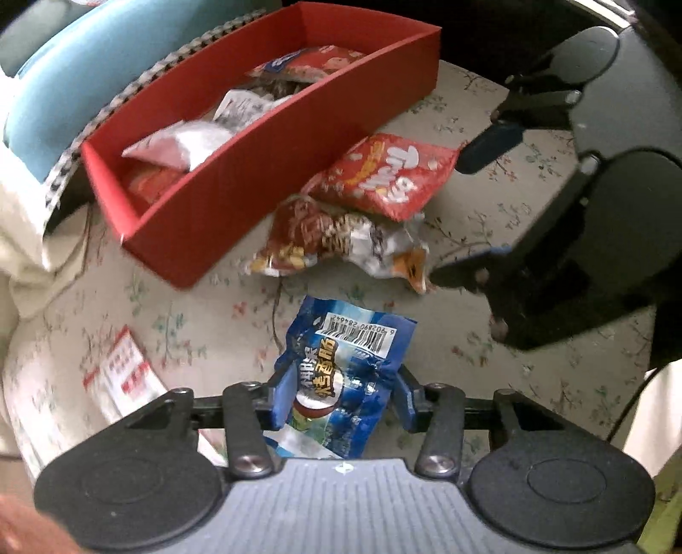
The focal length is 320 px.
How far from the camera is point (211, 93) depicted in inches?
10.15

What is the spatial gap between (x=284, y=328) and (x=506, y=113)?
17.3 centimetres

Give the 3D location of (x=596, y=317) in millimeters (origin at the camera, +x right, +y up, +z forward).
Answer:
(69, -6, 66)

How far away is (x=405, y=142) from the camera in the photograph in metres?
0.20

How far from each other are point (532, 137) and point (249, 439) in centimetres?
31.2

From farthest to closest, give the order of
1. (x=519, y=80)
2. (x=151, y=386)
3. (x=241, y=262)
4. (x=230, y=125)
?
(x=230, y=125) → (x=241, y=262) → (x=151, y=386) → (x=519, y=80)

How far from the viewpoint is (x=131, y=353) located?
6.88 inches

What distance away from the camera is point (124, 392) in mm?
164

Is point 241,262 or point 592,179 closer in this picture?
point 592,179

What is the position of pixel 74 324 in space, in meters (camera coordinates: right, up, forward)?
(-0.227, -0.023, 0.197)

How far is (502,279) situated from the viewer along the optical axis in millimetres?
104

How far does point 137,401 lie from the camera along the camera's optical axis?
0.532ft

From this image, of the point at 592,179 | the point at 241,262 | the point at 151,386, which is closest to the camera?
the point at 592,179

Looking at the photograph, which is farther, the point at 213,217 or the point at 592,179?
the point at 213,217

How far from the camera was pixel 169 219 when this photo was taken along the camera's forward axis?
5.77 inches

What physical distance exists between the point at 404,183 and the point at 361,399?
129 mm

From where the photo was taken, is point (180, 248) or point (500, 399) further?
point (180, 248)

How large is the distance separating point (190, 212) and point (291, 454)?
0.14 meters

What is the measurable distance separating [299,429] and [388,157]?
6.86 inches

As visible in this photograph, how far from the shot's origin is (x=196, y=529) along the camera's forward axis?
0.04m

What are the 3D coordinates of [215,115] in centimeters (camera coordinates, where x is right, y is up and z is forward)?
(-11.6, 16.5, 23.8)

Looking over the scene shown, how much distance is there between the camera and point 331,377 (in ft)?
0.48

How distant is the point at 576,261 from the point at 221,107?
29.8 cm
